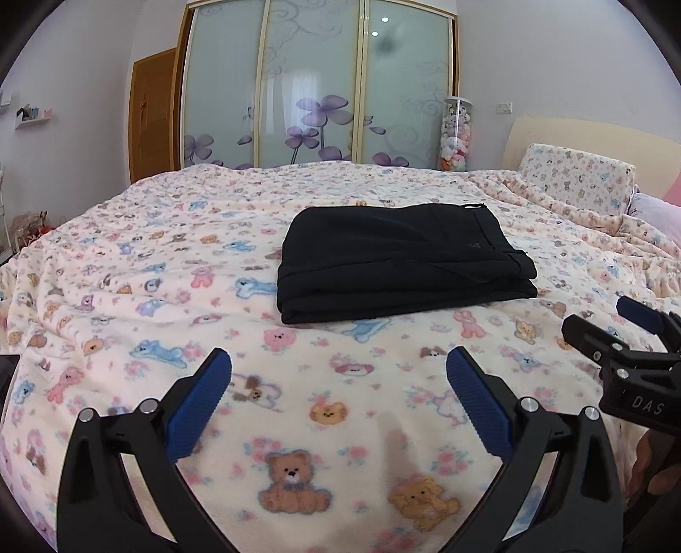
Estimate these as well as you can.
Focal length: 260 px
Using depth, how far is the black pants at x=400, y=260 from the surface at x=465, y=160? (Unit: cm) Write numbers in words. Write "none" for anything that's not in the picture.

Two hundred twenty centimetres.

Which of the surface at x=429, y=140 or the surface at x=369, y=364 is the shorter distance from the camera?

The surface at x=369, y=364.

What is the Euclidean distance between the surface at x=356, y=115 and the surface at x=303, y=220? (Unit: cm) Write numbers in words.

Two hundred seven centimetres.

Give the pixel coordinates of a teddy-bear print blanket. Write "none" for anything that's not in the picture.

x=170, y=298

